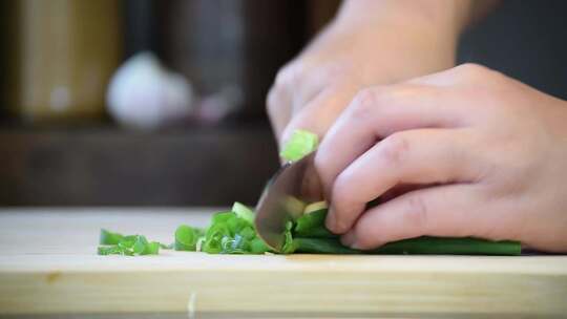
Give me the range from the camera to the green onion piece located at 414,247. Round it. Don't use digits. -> sixty-five centimetres
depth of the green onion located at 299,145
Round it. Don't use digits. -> seventy centimetres
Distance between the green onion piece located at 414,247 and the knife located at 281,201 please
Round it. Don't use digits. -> seven centimetres
